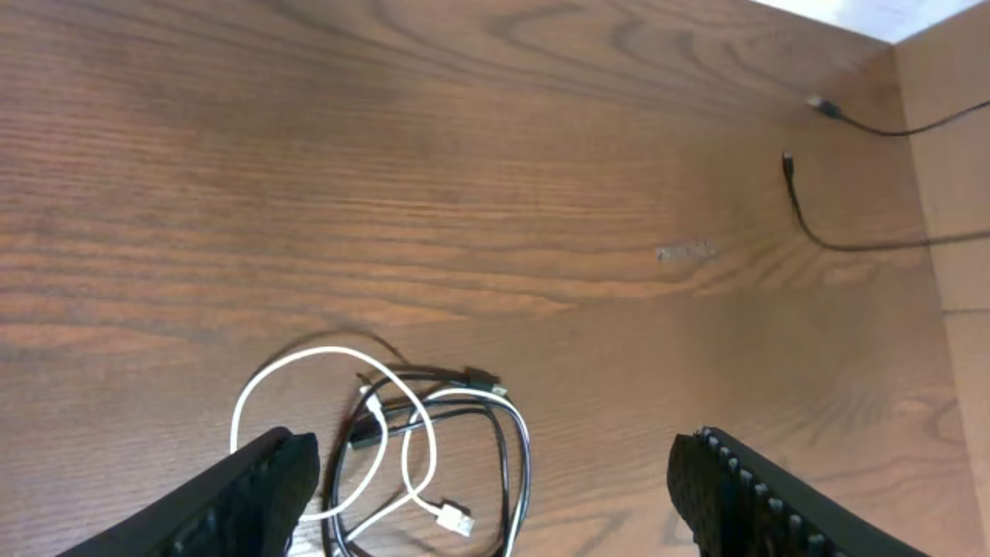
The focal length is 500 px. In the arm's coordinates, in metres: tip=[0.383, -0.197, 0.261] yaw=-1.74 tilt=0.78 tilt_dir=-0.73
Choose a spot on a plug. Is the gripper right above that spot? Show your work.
Plug: pixel (455, 519)
Spot straight below the gripper: (304, 394)
Offset right in the picture ~ 0.111 m
Offset up in the picture ~ -0.089 m
Picture right, in the arm's axes = (cos(yaw), sin(yaw)) = (cos(-1.74), sin(-1.74)) = (-0.168, -0.986)
Picture up, in the arm's axes = (-sin(yaw), cos(yaw)) = (0.986, -0.168)
Move = offset right * picture right + offset up * picture up = 0.111 * (-0.168, -0.986) + (-0.089) * (0.986, -0.168) = (-0.106, -0.094) m
Target = tip + move = (0.383, -0.197) + (-0.106, -0.094) = (0.277, -0.291) m
Distance to move = sqrt((-0.106)**2 + (-0.094)**2) = 0.142 m
Lined up (within 0.02 m)? 0.142 >= 0.02, so no
